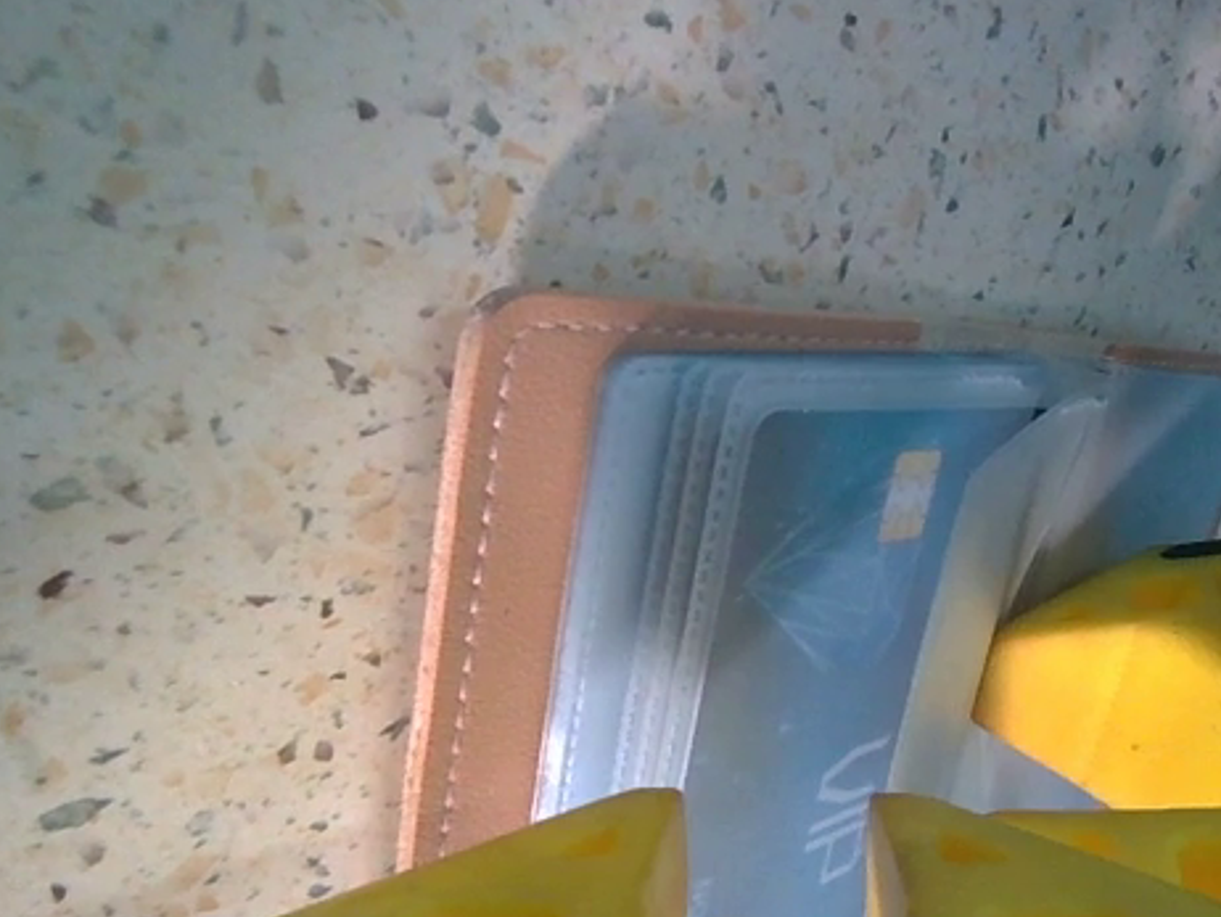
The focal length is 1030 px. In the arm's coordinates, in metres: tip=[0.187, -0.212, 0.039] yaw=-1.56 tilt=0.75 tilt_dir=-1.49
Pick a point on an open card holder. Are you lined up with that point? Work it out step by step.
Open card holder: at (511, 577)
Where the gripper would land if lowered vertically: (639, 736)
Gap right in the image: about -0.010 m
Gap up in the image: about 0.021 m
Image right, in the arm's axes = (cos(yaw), sin(yaw)) = (cos(-1.56), sin(-1.56)) = (0.011, -1.000)
Image up, in the arm's axes = (-sin(yaw), cos(yaw)) = (1.000, 0.011)
Move = gap right * image right + gap up * image up = -0.010 * (0.011, -1.000) + 0.021 * (1.000, 0.011) = (0.021, 0.010) m
New position = tip + move = (0.187, -0.212) + (0.021, 0.010) = (0.208, -0.202) m
Distance to move = sqrt(0.021^2 + 0.010^2) = 0.023 m
Lined up (within 0.02 m)? 0.023 >= 0.02, so no
